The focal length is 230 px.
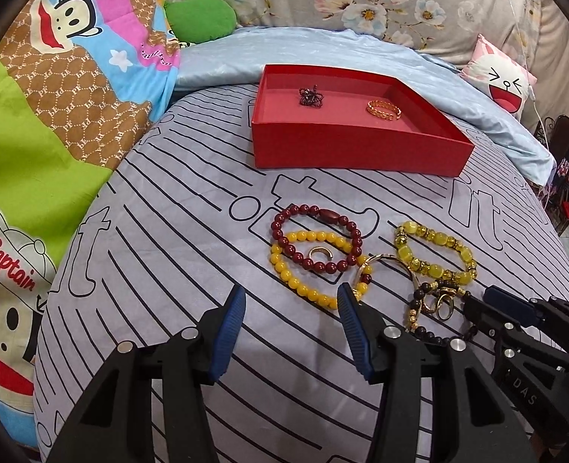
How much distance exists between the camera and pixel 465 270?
0.488 ft

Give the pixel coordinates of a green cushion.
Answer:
(200, 17)

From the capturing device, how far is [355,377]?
0.11 metres

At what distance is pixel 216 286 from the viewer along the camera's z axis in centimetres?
14.4

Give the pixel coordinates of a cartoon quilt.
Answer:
(64, 115)

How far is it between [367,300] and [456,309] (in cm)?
7.6

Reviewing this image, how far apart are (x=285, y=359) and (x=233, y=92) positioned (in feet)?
1.30

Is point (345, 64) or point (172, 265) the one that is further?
point (345, 64)

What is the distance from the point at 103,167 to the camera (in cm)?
22.6

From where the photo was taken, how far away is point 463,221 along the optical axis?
18.0 cm

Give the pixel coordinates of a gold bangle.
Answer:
[383,109]

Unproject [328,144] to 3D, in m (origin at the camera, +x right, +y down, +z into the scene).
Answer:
(0.038, -0.076, 0.189)

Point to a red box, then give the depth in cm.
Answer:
(357,149), 19.2 cm

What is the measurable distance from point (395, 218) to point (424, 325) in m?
0.09

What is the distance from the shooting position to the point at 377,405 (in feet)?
0.32

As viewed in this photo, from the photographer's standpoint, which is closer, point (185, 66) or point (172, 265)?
point (172, 265)

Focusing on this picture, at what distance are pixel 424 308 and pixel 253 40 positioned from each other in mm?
837

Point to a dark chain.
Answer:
(312,96)

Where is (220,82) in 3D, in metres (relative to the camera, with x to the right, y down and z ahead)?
(-0.119, -0.273, 0.350)

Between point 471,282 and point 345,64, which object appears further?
point 345,64

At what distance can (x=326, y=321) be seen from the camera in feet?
0.43

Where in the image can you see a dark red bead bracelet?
(329, 214)

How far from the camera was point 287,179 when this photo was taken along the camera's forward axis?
20.4 cm
